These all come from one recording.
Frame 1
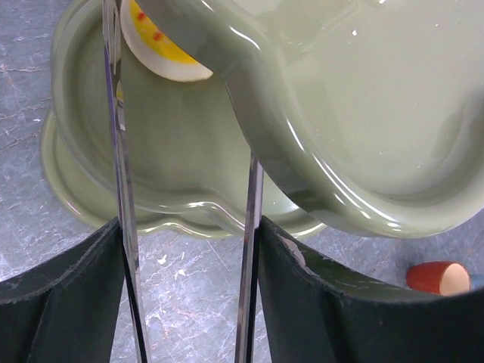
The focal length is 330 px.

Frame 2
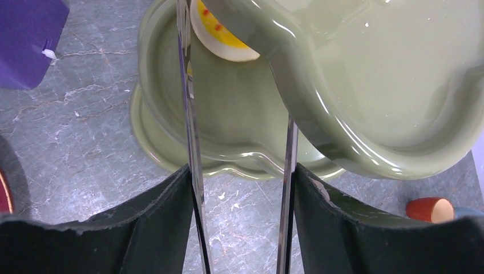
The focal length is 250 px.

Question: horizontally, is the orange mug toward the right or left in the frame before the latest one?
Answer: right

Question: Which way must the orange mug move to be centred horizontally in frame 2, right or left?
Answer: left

